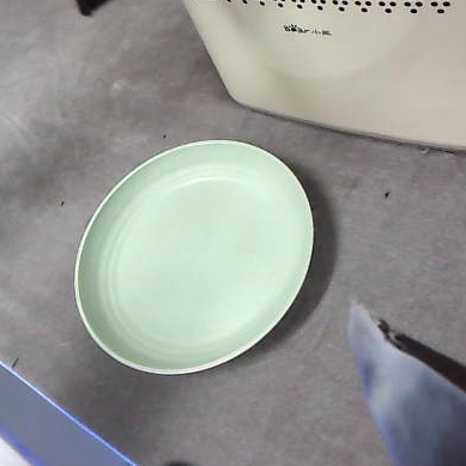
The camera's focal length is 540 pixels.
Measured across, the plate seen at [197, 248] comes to twenty centimetres.
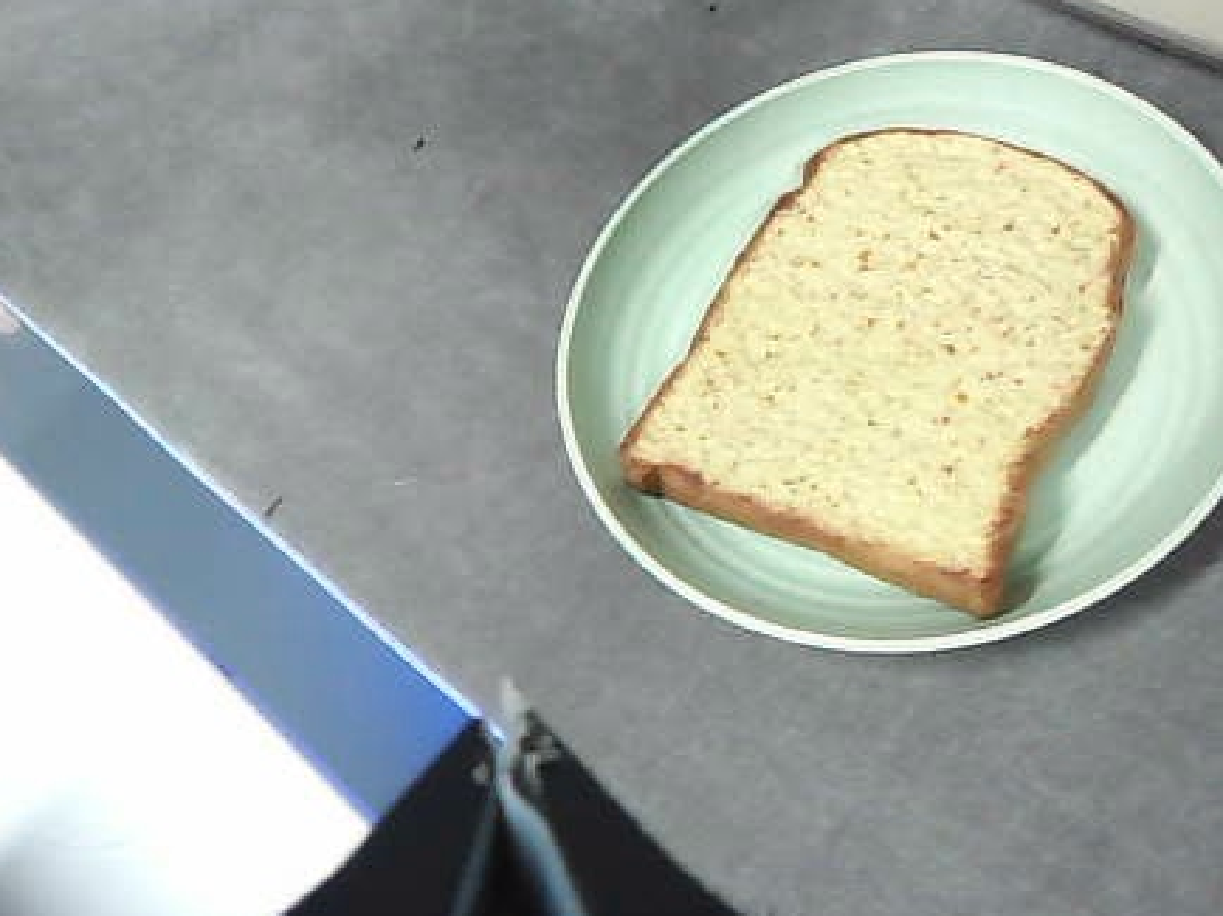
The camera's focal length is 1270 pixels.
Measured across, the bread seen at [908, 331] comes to eleven centimetres.
